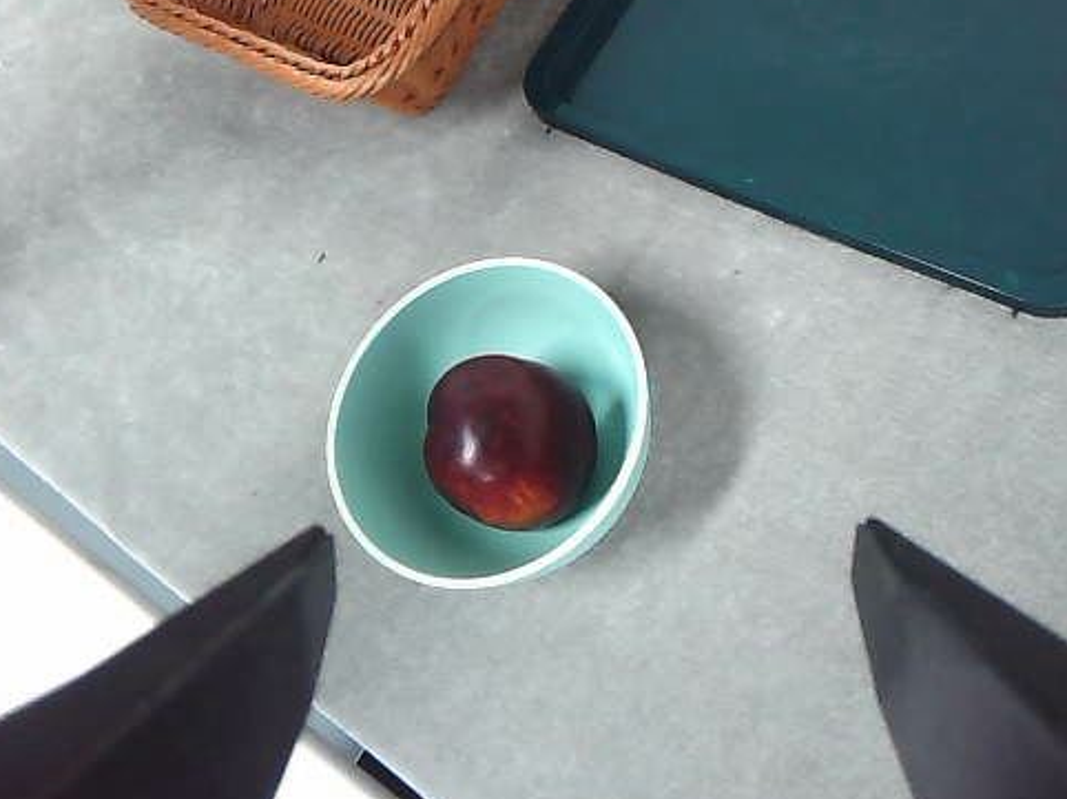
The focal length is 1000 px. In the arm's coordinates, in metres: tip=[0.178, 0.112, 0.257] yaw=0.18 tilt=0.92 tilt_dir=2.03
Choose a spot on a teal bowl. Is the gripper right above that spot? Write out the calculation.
Teal bowl: at (534, 308)
Spot straight below the gripper: (841, 747)
Error right in the picture ≈ -0.093 m
Error up in the picture ≈ 0.150 m
Picture right, in the arm's axes = (cos(yaw), sin(yaw)) = (cos(0.18), sin(0.18)) = (0.984, 0.179)
Picture up, in the arm's axes = (-sin(yaw), cos(yaw)) = (-0.179, 0.984)
Move = error right × picture right + error up × picture up = -0.093 × (0.984, 0.179) + 0.150 × (-0.179, 0.984) = (-0.118, 0.131) m
Goal = tip + move = (0.178, 0.112) + (-0.118, 0.131) = (0.060, 0.243) m
Distance to move = √((-0.118)² + 0.131²) = 0.176 m
Lined up (within 0.02 m)? 0.176 ≥ 0.02, so no
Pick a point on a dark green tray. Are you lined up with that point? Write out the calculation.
Dark green tray: at (966, 91)
Spot straight below the gripper: (841, 747)
Error right in the picture ≈ 0.075 m
Error up in the picture ≈ 0.236 m
Picture right, in the arm's axes = (cos(yaw), sin(yaw)) = (cos(0.18), sin(0.18)) = (0.984, 0.179)
Picture up, in the arm's axes = (-sin(yaw), cos(yaw)) = (-0.179, 0.984)
Move = error right × picture right + error up × picture up = 0.075 × (0.984, 0.179) + 0.236 × (-0.179, 0.984) = (0.032, 0.246) m
Goal = tip + move = (0.178, 0.112) + (0.032, 0.246) = (0.210, 0.358) m
Distance to move = √(0.032² + 0.246²) = 0.248 m
Lined up (within 0.02 m)? 0.248 ≥ 0.02, so no
